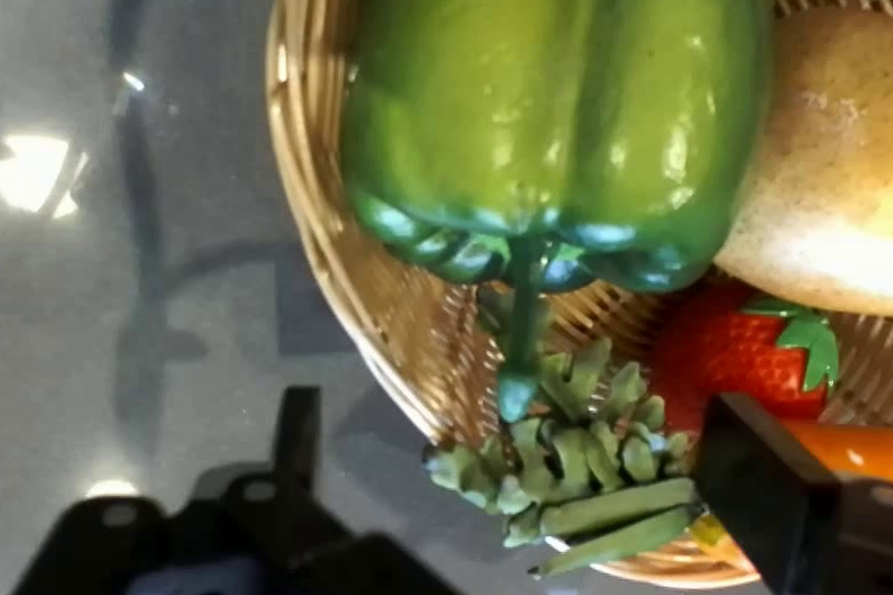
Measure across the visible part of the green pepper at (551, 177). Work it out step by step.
Actual size ≈ 7.2 cm
Edge pixels: (343, 177), (743, 177)
Size in pixels = 743 - 343 = 400 px
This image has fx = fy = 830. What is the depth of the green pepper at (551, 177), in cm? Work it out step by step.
Depth = focal length · actual size / size in pixels = 830 · 7.2 / 400 = 14.9 cm
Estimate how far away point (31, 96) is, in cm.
19.9
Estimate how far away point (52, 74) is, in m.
0.20
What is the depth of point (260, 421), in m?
0.25
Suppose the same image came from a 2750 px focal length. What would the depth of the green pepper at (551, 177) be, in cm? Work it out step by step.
Depth = focal length · actual size / size in pixels = 2750 · 7.2 / 400 = 49.5 cm
